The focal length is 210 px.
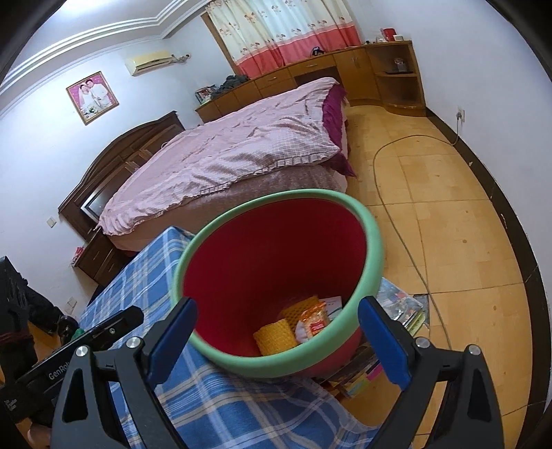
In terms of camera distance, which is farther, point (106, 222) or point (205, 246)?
point (106, 222)

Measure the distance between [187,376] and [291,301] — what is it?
0.844 feet

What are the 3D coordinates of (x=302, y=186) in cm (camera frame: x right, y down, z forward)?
(7.8, -16.6, 63.8)

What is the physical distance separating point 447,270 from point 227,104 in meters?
3.314

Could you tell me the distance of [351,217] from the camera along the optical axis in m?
0.231

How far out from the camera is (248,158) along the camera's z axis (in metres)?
0.686

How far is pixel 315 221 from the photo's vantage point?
29.9cm

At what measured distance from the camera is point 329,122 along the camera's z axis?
2.717ft

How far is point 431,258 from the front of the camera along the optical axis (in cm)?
68.0

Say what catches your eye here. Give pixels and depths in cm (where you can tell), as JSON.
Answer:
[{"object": "pink cover", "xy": [235, 152], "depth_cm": 74.6}, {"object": "orange snack packet", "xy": [312, 323], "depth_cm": 32.7}, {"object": "yellow foam net", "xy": [273, 340]}, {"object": "cable", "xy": [390, 217]}, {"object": "blue plaid table", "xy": [242, 408], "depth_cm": 15.1}]

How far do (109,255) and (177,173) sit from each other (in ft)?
3.756

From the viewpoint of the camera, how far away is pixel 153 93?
209.7 centimetres

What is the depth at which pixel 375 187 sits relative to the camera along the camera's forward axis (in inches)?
42.41

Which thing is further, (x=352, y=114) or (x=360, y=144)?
(x=352, y=114)

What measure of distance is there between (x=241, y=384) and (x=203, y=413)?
0.178 ft

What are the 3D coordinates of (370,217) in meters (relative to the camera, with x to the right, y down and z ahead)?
(0.093, -0.023, 0.195)

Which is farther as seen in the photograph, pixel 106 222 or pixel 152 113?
pixel 152 113

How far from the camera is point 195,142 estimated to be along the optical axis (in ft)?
5.350
